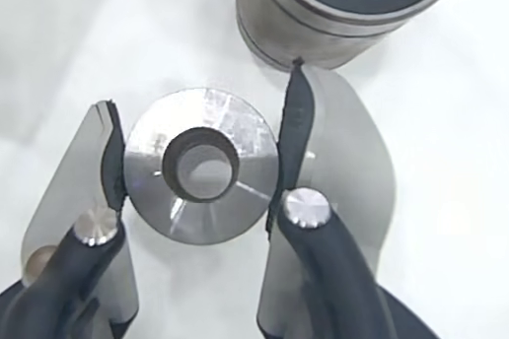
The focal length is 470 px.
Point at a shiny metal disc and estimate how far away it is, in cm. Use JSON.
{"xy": [200, 155], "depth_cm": 11.4}
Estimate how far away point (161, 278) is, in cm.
16.6
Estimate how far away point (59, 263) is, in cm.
8.3
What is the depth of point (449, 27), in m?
0.174
